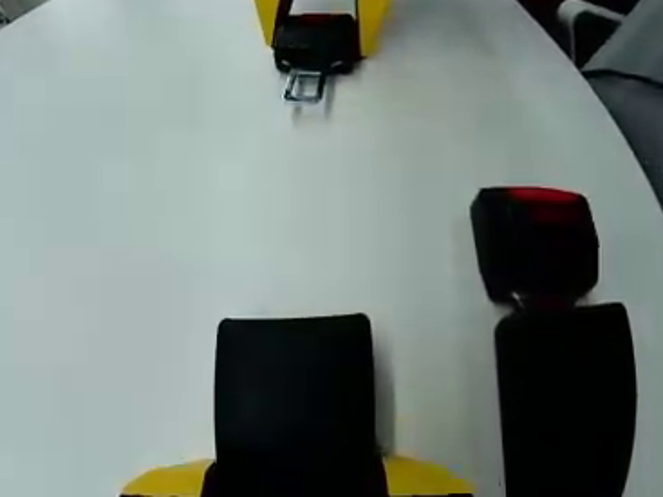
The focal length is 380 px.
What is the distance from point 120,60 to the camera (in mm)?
264

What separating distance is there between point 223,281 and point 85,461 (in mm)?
103

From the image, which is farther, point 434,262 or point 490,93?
point 490,93

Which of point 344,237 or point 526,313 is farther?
point 344,237

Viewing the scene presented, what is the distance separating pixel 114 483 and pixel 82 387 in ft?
0.151

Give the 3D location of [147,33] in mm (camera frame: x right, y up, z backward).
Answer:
(-163, 203, -285)

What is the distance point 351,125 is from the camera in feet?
0.653

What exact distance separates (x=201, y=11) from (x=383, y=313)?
317mm

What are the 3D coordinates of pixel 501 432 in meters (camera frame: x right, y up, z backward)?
(0.066, -0.067, -0.122)

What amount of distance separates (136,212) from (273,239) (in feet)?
0.255

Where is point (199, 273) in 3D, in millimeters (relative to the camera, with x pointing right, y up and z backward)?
(-57, -11, -160)

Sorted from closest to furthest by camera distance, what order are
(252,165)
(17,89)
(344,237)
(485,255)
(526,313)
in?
1. (526,313)
2. (485,255)
3. (344,237)
4. (252,165)
5. (17,89)

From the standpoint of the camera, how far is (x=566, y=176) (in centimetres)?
17.9

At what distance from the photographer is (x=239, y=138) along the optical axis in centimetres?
19.9

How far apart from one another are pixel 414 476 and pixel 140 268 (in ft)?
0.476

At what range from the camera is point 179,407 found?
5.21 inches

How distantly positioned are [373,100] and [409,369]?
0.149 m

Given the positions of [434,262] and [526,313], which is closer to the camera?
[526,313]

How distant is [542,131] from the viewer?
19.5 centimetres

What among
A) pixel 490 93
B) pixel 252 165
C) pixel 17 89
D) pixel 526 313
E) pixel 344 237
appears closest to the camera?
pixel 526 313

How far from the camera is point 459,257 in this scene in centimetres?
15.9

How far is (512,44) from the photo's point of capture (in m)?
0.243

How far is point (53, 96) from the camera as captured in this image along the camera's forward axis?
0.832 feet
